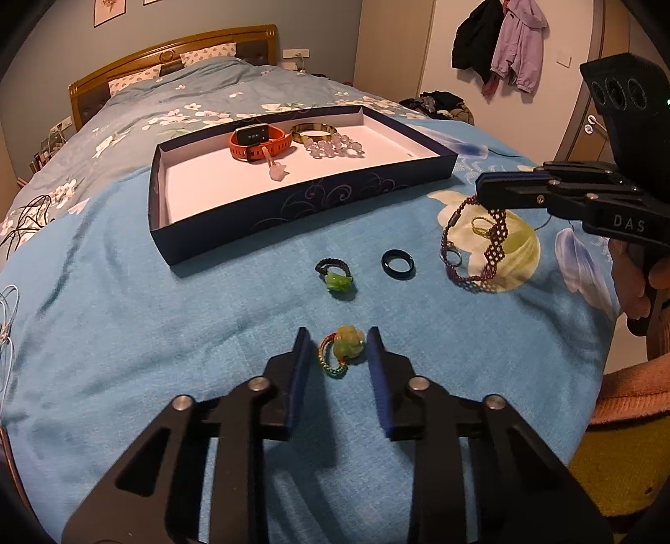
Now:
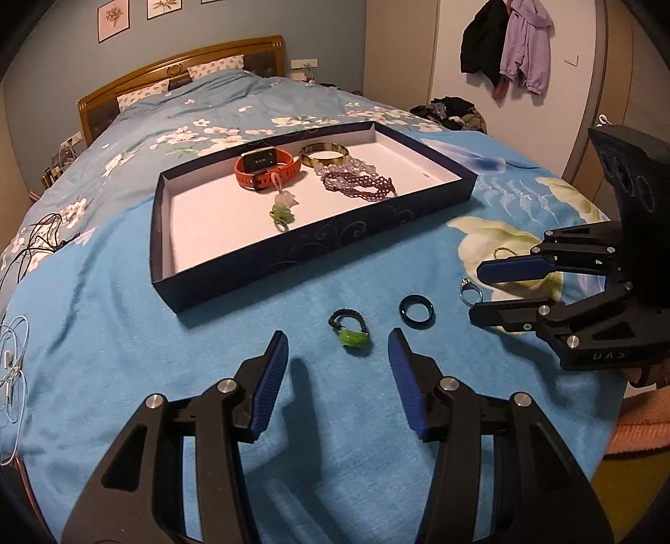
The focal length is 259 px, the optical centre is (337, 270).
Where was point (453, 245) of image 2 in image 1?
[433, 213]
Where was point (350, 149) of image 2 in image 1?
[338, 128]
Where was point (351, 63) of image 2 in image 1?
[343, 55]
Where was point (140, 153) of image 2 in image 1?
[132, 134]
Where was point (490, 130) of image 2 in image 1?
[477, 124]
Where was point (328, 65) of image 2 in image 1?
[319, 57]
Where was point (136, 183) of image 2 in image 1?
[128, 161]
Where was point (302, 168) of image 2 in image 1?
[292, 143]
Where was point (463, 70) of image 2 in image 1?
[454, 65]
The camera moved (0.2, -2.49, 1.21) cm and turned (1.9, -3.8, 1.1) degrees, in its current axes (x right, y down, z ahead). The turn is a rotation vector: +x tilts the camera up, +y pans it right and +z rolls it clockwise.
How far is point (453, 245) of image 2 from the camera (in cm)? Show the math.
In image 1: (433, 213)
Lens distortion: too large to triangulate
Depth by eye ≈ 19.8 cm
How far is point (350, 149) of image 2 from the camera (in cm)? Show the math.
In image 1: (338, 128)
Lens distortion: too large to triangulate
Depth by eye ≈ 32.1 cm
